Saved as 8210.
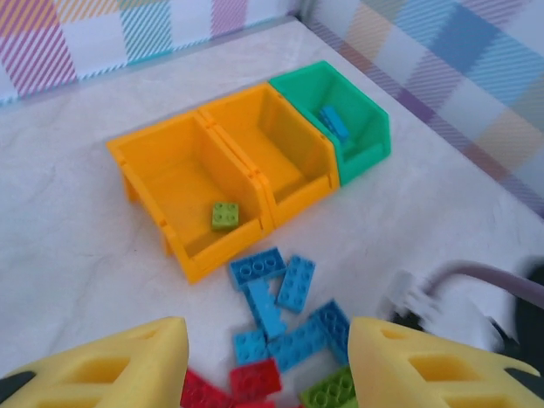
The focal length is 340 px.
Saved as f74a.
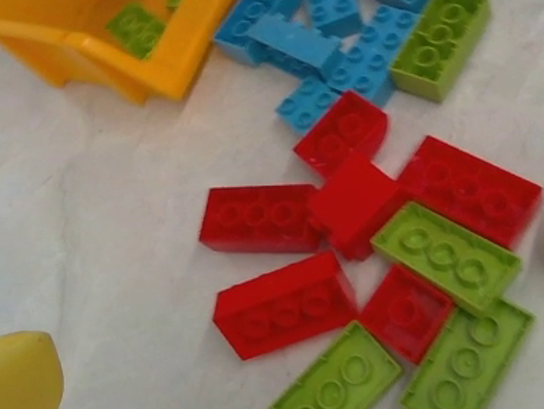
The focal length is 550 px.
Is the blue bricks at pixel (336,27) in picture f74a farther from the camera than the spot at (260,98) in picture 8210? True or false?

false

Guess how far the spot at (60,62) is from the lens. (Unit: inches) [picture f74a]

around 16.1 in

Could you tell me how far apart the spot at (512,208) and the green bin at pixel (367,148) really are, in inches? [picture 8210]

around 10.6 in

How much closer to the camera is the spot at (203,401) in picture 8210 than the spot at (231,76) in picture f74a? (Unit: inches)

2.4 in

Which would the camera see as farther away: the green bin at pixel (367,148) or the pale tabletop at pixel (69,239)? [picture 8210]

the green bin

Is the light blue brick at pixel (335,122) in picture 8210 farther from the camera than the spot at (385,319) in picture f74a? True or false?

true

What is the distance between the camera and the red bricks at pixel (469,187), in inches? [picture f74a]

around 10.1 in

